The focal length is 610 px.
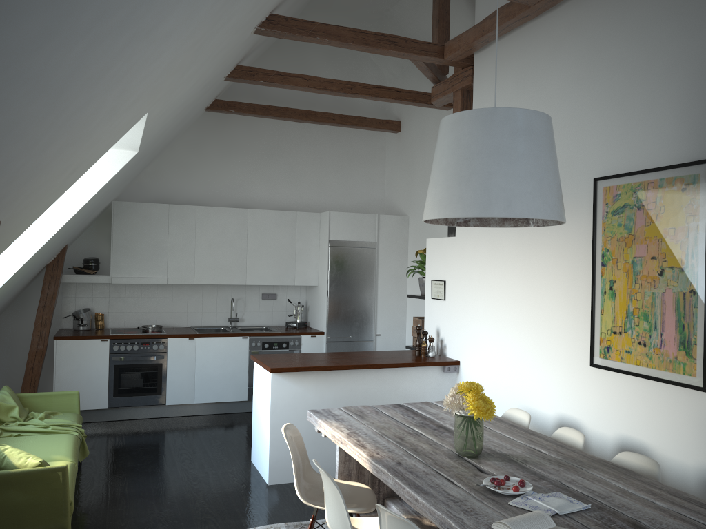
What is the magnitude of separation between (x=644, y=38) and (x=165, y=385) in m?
5.51

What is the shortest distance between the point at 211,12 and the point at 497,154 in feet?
4.66

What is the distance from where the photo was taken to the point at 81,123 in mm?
2351

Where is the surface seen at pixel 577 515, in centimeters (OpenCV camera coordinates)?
(86, 97, 235)

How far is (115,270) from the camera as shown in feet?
22.0

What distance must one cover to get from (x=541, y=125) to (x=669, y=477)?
2041mm

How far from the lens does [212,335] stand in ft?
22.4

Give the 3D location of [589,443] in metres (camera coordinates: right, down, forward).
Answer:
(1.49, 1.13, 3.85)

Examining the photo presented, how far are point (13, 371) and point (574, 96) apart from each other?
6.33 metres

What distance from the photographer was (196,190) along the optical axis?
7477 millimetres

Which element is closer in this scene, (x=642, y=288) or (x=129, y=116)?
(x=129, y=116)

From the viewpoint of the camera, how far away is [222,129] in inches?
299

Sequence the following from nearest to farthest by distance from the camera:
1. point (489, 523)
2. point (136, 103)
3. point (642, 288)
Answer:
point (489, 523) → point (136, 103) → point (642, 288)

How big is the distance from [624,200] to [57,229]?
4.01m

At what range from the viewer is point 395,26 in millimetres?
7414

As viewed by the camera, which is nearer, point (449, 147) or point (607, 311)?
point (449, 147)

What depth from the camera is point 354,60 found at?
8227 mm

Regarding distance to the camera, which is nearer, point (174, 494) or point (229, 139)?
point (174, 494)

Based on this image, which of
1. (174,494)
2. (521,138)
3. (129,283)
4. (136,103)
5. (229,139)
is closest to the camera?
(521,138)

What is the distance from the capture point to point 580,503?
8.01 ft

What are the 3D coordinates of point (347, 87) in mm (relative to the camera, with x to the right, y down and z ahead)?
(-53, -1829, 6299)

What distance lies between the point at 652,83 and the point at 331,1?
14.9ft

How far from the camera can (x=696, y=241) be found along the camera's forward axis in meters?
3.15
